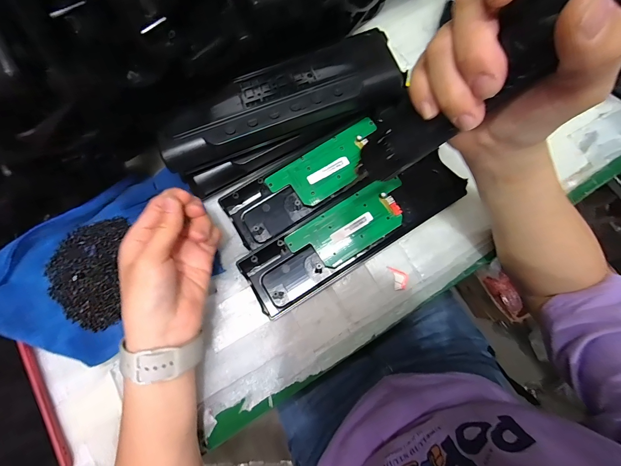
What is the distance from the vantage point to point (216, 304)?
0.318m

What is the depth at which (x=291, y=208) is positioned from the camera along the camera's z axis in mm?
340

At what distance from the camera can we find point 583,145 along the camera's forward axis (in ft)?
1.142

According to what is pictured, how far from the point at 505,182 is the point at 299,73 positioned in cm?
20.9

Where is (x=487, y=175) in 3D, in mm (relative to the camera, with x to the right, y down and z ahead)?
(126, -41, 220)

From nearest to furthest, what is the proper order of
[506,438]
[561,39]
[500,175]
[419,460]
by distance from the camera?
[561,39]
[500,175]
[506,438]
[419,460]

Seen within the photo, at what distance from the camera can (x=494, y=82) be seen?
0.472ft

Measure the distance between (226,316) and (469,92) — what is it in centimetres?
27.9

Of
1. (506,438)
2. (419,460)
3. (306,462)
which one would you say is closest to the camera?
(506,438)

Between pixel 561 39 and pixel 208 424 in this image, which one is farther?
pixel 208 424

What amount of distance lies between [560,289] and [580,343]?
5.1 cm

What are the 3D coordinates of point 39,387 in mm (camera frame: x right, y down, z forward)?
(-258, 148, 295)

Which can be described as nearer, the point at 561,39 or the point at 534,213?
the point at 561,39

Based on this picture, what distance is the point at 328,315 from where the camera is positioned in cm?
32.1

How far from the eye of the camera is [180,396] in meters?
0.251

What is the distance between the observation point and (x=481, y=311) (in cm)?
97.4

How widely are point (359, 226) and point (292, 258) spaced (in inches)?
3.08

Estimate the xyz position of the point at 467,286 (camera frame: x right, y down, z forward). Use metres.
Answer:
(0.497, 0.170, 0.976)

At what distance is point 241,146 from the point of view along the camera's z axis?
311mm

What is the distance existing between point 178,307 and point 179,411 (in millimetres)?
86

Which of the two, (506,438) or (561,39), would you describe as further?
(506,438)

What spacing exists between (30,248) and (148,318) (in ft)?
0.634

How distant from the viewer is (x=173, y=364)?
9.22 inches
